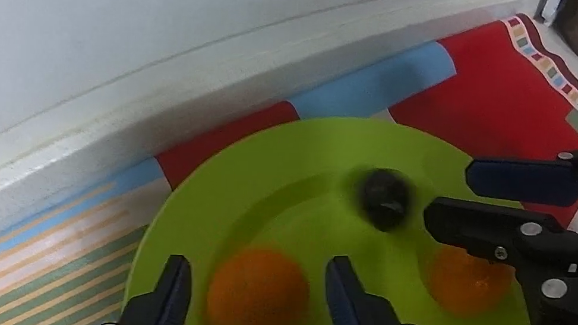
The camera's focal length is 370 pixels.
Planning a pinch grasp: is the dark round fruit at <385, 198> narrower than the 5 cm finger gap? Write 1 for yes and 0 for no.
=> 1
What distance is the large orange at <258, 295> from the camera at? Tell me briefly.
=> Relative to the camera, the large orange at <258, 295> sits at a depth of 13.8 cm.
